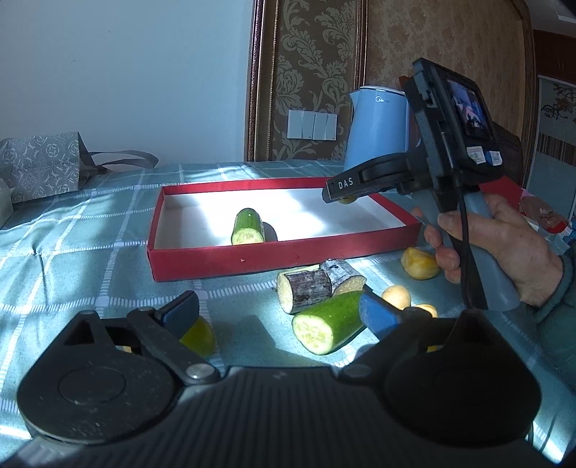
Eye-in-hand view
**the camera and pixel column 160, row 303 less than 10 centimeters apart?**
no

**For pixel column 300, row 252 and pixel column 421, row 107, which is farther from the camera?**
Of pixel column 300, row 252 and pixel column 421, row 107, the one with the larger depth is pixel column 300, row 252.

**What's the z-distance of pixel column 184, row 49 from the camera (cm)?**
The estimated depth of pixel column 184, row 49 from the camera is 59.9 centimeters.

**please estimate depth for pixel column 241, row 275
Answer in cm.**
The camera is separated from pixel column 241, row 275 by 25.0 centimeters.

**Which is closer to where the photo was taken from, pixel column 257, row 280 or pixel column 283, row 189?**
The nearer to the camera, of pixel column 257, row 280 and pixel column 283, row 189, is pixel column 257, row 280.

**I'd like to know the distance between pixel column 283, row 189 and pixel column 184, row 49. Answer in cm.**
The distance from pixel column 283, row 189 to pixel column 184, row 49 is 54.3 centimeters.

